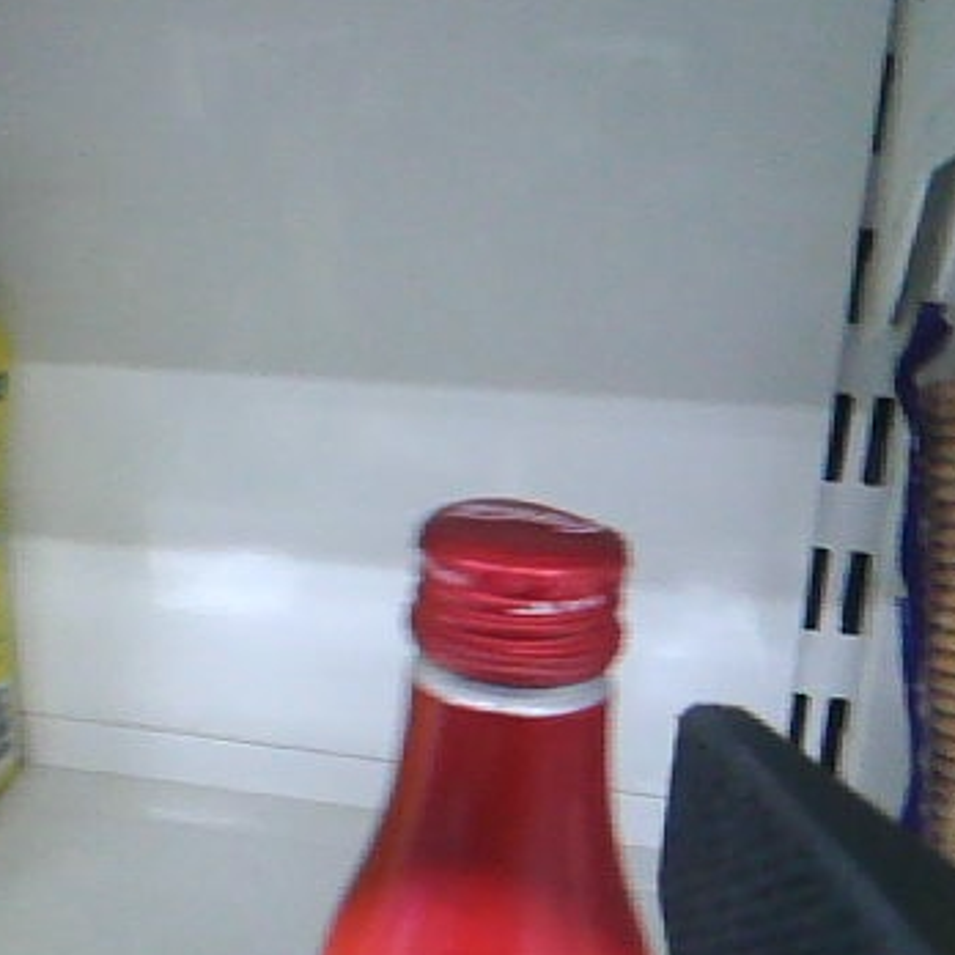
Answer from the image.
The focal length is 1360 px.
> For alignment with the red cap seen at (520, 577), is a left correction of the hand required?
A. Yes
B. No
B
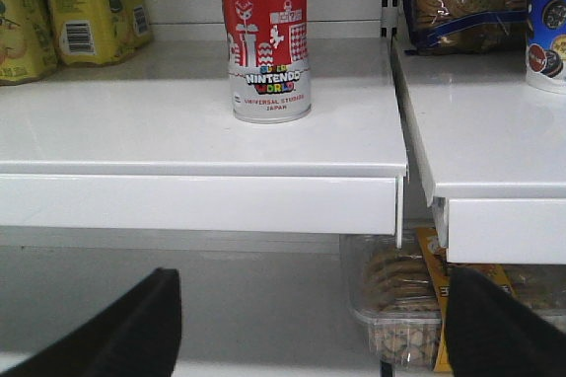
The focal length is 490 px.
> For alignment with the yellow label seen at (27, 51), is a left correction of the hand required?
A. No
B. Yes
B
